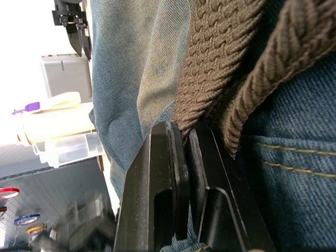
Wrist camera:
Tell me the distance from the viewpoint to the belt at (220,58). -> 2.7 in
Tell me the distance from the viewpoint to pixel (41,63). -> 23.3 in
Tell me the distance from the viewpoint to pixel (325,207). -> 2.4 in
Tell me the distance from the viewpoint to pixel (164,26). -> 4.5 in
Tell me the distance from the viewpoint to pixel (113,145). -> 7.2 in
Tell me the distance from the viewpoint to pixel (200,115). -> 3.0 in
